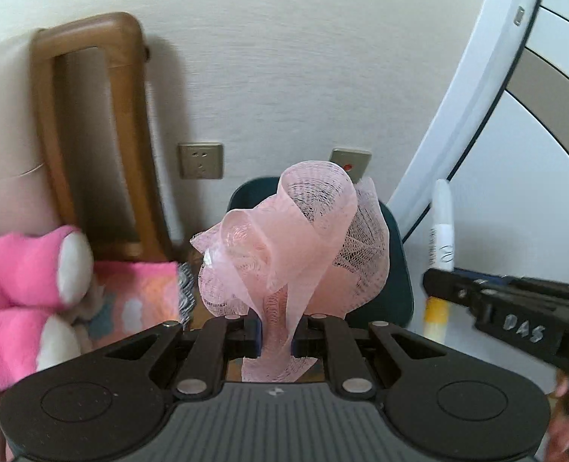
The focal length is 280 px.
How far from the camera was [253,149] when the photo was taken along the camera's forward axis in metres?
0.479

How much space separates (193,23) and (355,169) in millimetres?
398

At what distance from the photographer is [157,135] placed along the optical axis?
426mm

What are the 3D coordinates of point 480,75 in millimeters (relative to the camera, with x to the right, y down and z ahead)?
(321, -253, 317)

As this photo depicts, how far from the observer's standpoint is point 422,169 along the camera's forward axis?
515mm

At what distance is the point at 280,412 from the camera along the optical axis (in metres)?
0.049

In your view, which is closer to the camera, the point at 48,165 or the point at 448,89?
the point at 48,165

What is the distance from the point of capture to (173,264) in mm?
510

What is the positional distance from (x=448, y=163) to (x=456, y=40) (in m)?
0.240

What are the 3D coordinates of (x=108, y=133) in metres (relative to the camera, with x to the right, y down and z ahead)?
(-0.263, -0.149, 0.341)

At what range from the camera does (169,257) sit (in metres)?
0.509

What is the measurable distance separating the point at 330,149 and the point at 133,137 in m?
0.335

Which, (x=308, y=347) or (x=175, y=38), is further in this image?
(x=175, y=38)

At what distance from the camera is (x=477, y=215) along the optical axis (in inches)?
16.19

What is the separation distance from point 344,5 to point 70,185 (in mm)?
503

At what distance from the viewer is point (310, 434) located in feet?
0.142

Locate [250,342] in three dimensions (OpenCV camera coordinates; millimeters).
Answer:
(-11, 38, 89)

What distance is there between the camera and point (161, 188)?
0.523 metres

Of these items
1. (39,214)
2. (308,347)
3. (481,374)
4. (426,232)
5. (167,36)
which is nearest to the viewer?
(481,374)

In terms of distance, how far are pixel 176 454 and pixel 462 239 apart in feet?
1.798

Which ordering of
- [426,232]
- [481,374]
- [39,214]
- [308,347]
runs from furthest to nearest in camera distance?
1. [426,232]
2. [39,214]
3. [308,347]
4. [481,374]

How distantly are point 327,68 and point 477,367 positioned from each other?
416 millimetres

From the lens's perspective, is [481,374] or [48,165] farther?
[48,165]
